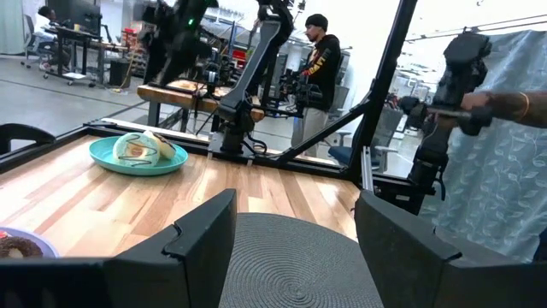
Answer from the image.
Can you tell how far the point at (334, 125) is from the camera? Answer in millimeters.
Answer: 756 mm or so.
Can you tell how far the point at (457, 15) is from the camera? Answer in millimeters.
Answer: 3172 mm or so.
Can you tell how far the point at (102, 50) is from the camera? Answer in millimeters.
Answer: 4327 mm or so.
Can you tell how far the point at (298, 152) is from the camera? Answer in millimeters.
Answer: 780 mm or so.
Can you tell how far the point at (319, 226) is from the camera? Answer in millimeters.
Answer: 516 mm or so.
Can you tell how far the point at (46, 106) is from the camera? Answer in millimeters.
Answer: 3036 mm or so.
